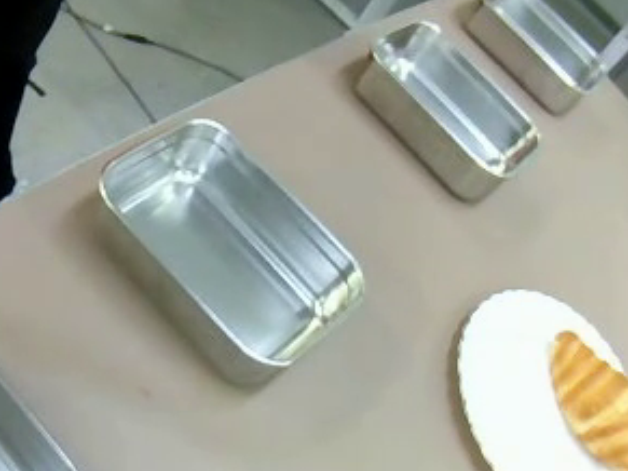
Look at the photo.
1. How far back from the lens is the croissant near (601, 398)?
~651 millimetres
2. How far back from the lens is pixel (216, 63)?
~2031 millimetres
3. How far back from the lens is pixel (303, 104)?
~735 millimetres
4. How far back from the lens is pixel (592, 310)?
~781 millimetres
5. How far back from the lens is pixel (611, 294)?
~813 millimetres
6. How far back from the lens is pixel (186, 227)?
~589 millimetres
